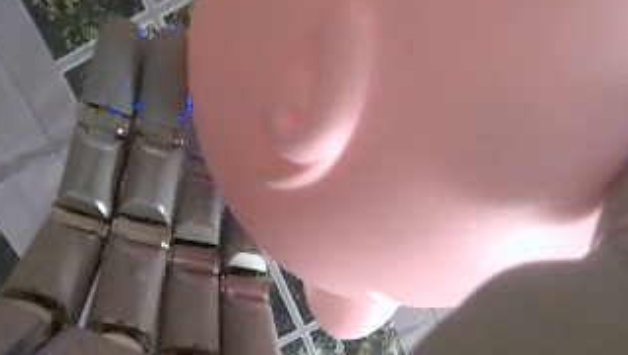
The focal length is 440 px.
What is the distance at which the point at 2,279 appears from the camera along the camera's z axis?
1.585 ft

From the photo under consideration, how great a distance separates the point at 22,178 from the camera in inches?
18.33

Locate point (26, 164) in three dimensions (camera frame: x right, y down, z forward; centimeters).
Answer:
(-32.0, -1.4, 46.4)

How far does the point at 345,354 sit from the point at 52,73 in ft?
1.589

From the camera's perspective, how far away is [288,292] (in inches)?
22.51

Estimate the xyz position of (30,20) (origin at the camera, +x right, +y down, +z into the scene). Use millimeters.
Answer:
(-288, -144, 442)

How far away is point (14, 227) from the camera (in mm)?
473

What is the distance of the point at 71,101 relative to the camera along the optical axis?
0.462 metres

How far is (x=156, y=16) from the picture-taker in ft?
1.536

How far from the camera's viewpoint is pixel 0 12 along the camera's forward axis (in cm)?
43.6

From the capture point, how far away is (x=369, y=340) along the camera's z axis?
607 millimetres
